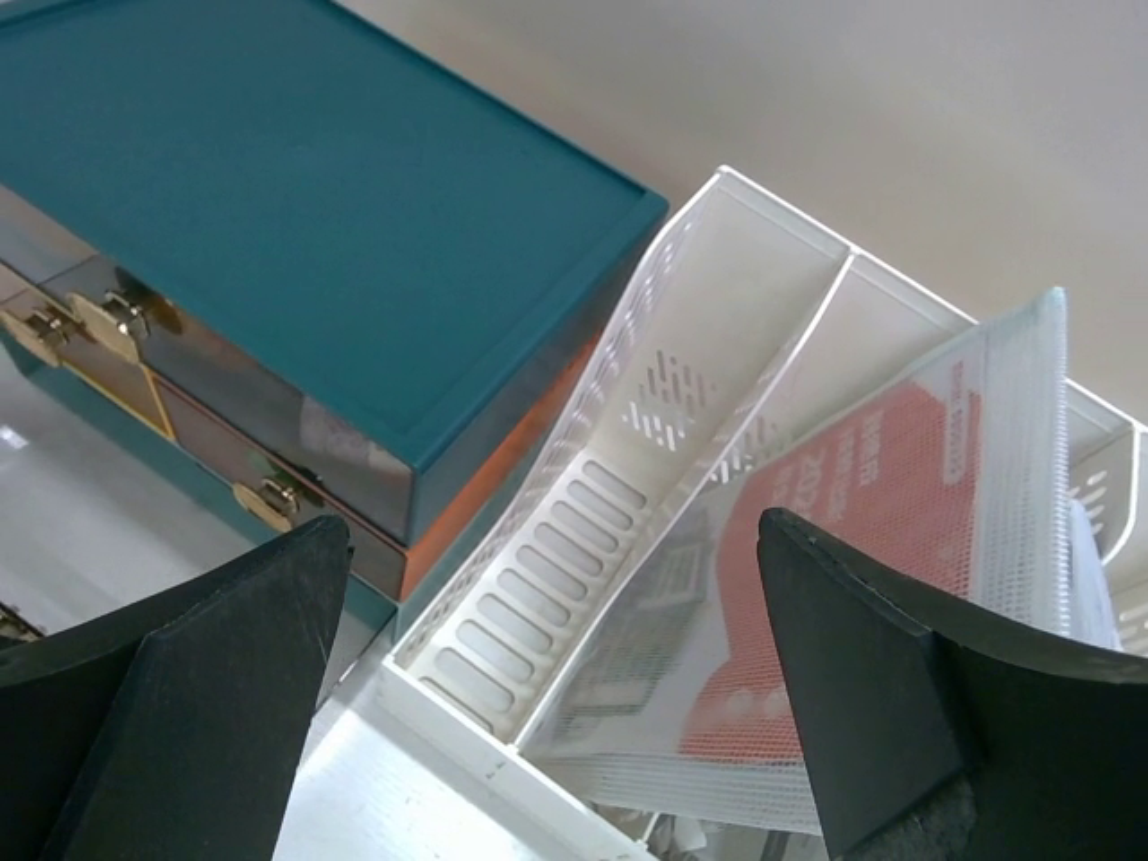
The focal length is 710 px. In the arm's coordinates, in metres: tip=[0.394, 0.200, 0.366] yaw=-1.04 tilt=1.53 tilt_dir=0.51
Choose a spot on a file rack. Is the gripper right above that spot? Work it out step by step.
File rack: at (540, 600)
Where the gripper would land: (419, 811)
Error right in the picture ≈ 0.067 m
Error up in the picture ≈ 0.134 m
Picture right, in the arm's axes = (cos(yaw), sin(yaw)) = (cos(-1.04), sin(-1.04)) = (0.506, -0.862)
Picture up, in the arm's axes = (-sin(yaw), cos(yaw)) = (0.862, 0.506)
Move = error right × picture right + error up × picture up = 0.067 × (0.506, -0.862) + 0.134 × (0.862, 0.506) = (0.149, 0.010) m
New position = tip + move = (0.394, 0.200) + (0.149, 0.010) = (0.543, 0.210) m
Length of the move = √(0.149² + 0.010²) = 0.149 m
Lined up (within 0.02 m)? 0.149 ≥ 0.02, so no
